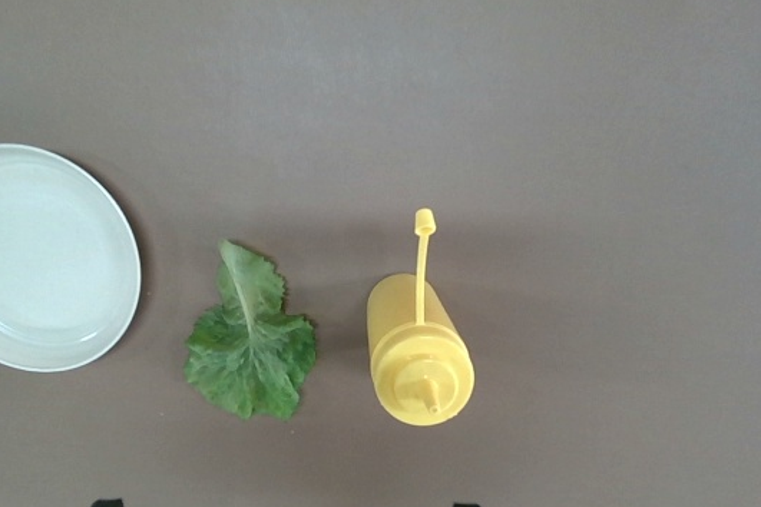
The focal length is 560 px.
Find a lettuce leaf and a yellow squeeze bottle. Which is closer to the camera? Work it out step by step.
Lettuce leaf: at (248, 345), depth: about 49.3 cm
Yellow squeeze bottle: at (420, 348), depth: about 33.5 cm
Compare the depths: 33.5 < 49.3
Closer to the camera: yellow squeeze bottle
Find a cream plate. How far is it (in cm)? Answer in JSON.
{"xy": [23, 254], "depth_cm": 49.0}
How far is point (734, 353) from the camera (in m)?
0.499
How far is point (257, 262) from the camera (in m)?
0.468
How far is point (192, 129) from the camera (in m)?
0.457
